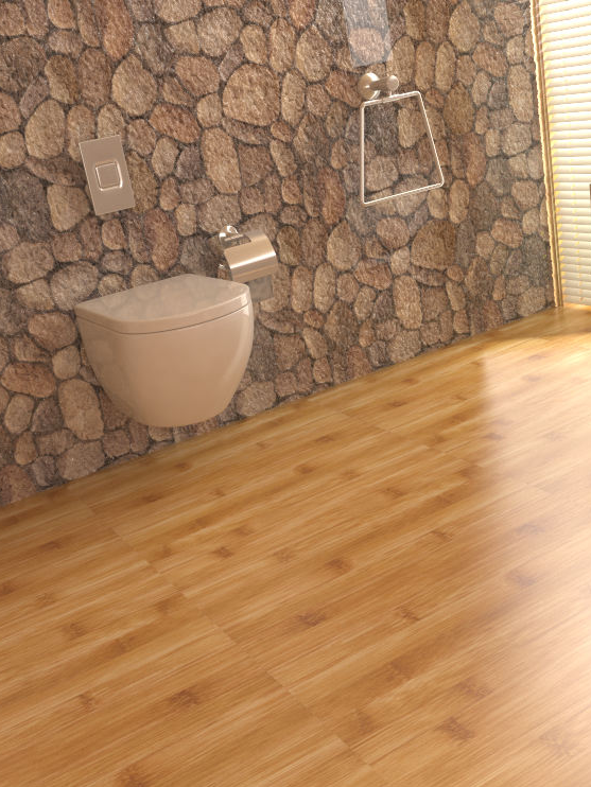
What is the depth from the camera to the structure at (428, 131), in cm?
296.7
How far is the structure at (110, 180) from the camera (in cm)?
261.1
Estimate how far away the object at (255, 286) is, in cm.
279.0
